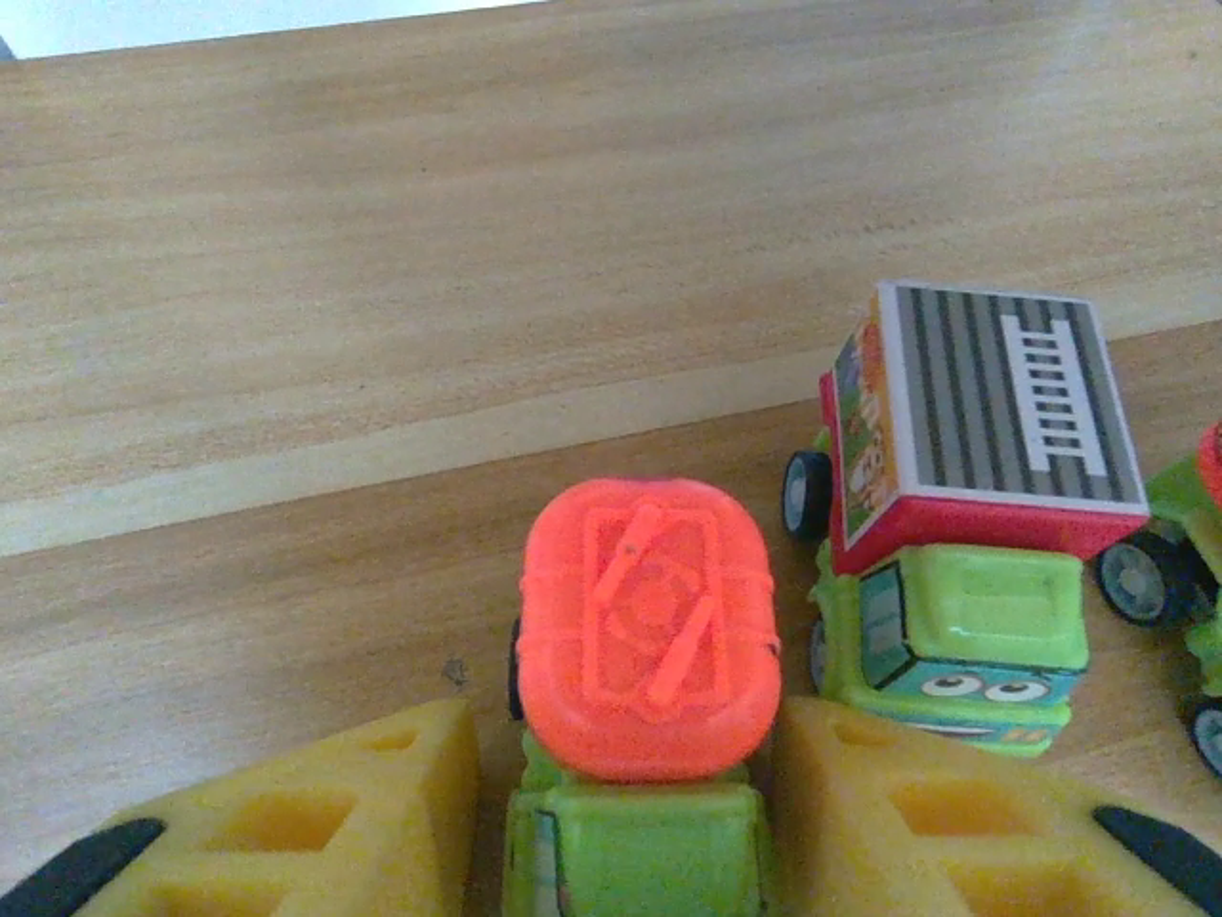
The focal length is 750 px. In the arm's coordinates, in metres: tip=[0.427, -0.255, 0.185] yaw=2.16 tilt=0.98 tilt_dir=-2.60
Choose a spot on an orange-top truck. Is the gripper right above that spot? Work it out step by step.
Orange-top truck: pixel (646, 650)
Going straight down, the gripper lands at: (624, 737)
Gap right in the image ~ 0.000 m
Gap up in the image ~ 0.001 m
Image right, in the arm's axes = (cos(yaw), sin(yaw)) = (cos(2.16), sin(2.16)) = (-0.556, 0.831)
Image up, in the arm's axes = (-sin(yaw), cos(yaw)) = (-0.831, -0.556)
Move = gap right * image right + gap up * image up = 0.000 * (-0.556, 0.831) + 0.001 * (-0.831, -0.556) = (-0.001, -0.001) m
Goal = tip + move = (0.427, -0.255) + (-0.001, -0.001) = (0.426, -0.256) m
Distance to move = sqrt((-0.001)**2 + (-0.001)**2) = 0.001 m
Lined up (within 0.02 m)? 0.001 < 0.02, so yes
